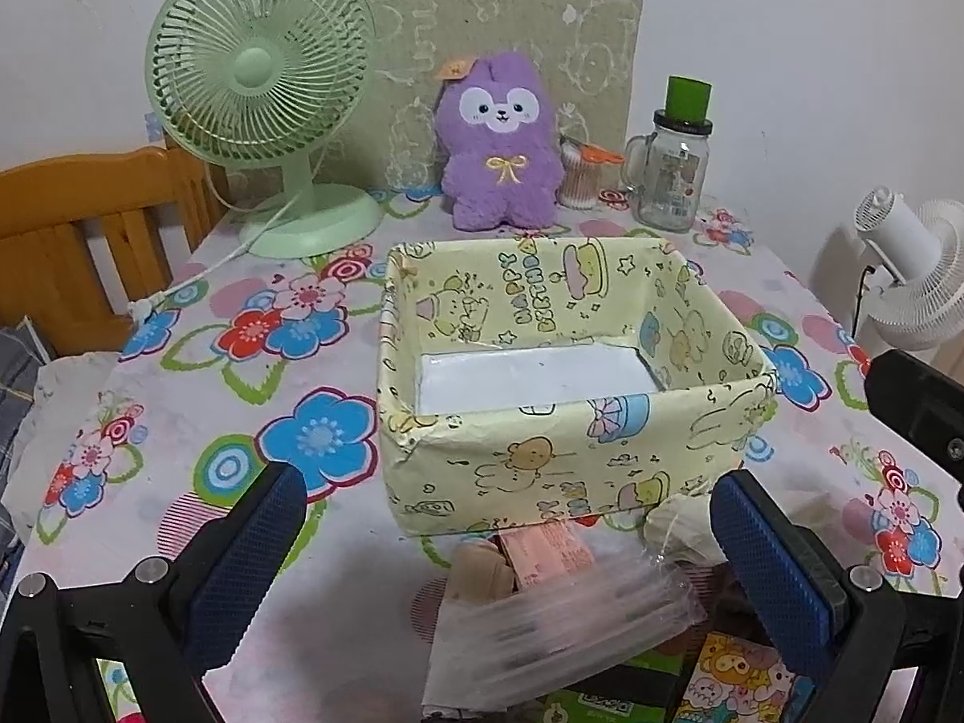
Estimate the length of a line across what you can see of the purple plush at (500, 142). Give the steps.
Physical span ≈ 12.8 cm
Endpoints: (446, 149), (556, 136)
Apparent span = √((556 − 446)² + (149 − 136)²) = 111 px
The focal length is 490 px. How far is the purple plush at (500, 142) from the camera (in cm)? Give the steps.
Depth = focal length × physical span ÷ apparent span = 490 × 12.8 ÷ 111 = 56.5 cm
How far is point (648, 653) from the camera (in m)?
0.18
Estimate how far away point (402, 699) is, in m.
0.18
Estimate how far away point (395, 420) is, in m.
0.19
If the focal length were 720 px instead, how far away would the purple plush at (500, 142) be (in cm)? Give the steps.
Depth = focal length × physical span ÷ apparent span = 720 × 12.8 ÷ 111 = 83.0 cm
